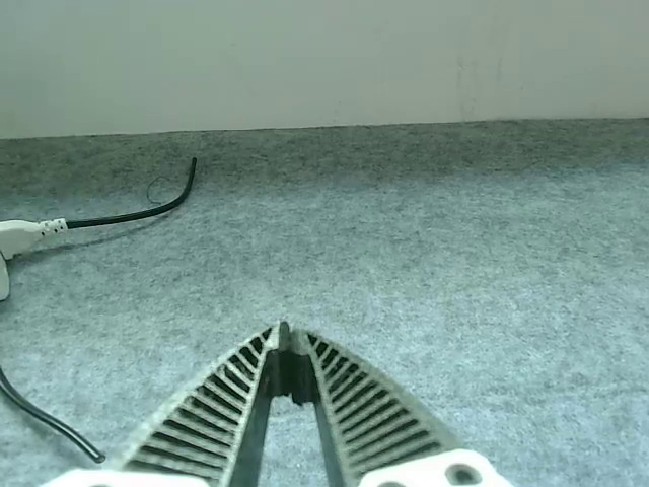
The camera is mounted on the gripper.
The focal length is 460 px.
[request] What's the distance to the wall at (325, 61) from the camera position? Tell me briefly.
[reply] Somewhere near 40.0 centimeters.
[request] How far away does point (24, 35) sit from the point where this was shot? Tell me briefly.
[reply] The depth is 35.3 centimeters.
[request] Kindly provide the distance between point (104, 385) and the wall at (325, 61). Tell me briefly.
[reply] I get 30.7 centimeters.
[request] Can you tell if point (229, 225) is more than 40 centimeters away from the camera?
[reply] nope
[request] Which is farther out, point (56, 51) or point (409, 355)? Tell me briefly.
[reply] It's point (56, 51).
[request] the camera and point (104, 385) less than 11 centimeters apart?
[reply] nope
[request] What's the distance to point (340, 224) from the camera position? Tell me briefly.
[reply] 32.4 centimeters.
